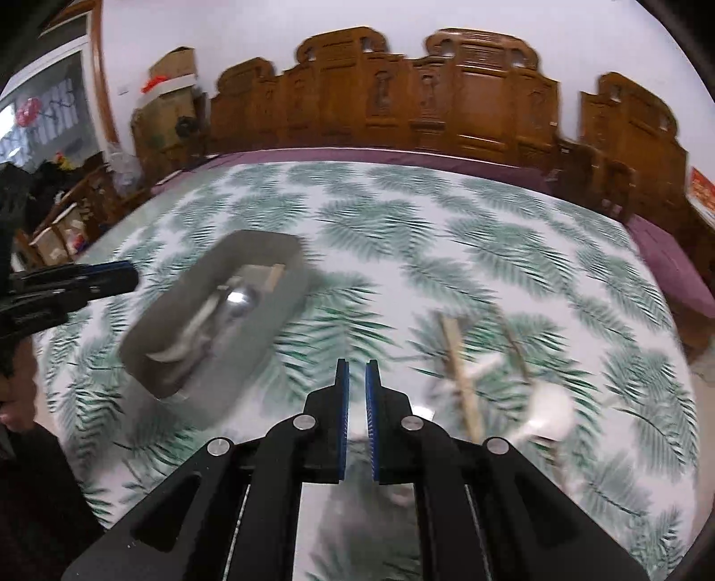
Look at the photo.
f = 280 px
Q1. For this image, determine the depth of the spot at [145, 272]. A rough figure will do.
A1. 37 centimeters or so.

Q2. Tell me if the spot at [176, 125] is nearer to the camera than 300 centimeters. Write 1 for yes and 0 for no.
A2. 1

Q3. From the camera's point of view, how much farther is the spot at [167, 193] than the spot at [395, 346]? A rough figure will do.
A3. I'd say 48 centimeters.

Q4. How far away does the spot at [392, 239] sit from the point where this was shot? A rough figure will do.
A4. That's 36 centimeters.

Q5. i need the depth for the spot at [325, 256]
A rough figure will do.
A5. Depth: 34 centimeters.

Q6. Say the depth of the spot at [160, 124]. A rough figure will do.
A6. Its depth is about 121 centimeters.

